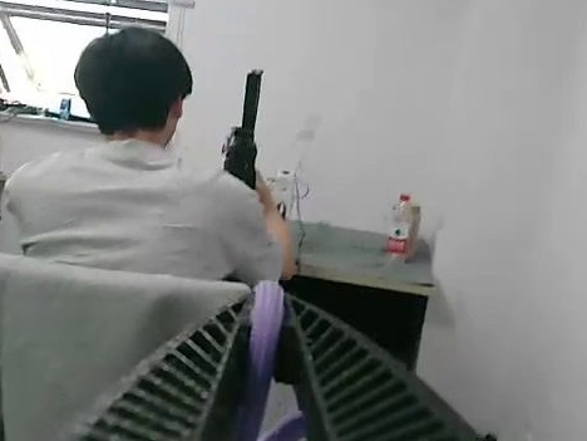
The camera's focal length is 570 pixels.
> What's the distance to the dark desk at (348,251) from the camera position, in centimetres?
172.9
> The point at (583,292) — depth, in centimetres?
125.6
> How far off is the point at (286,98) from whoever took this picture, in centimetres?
186.4
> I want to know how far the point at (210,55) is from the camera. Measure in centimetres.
190.5
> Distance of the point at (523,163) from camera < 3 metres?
Yes.
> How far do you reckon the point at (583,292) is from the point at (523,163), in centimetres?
44.5
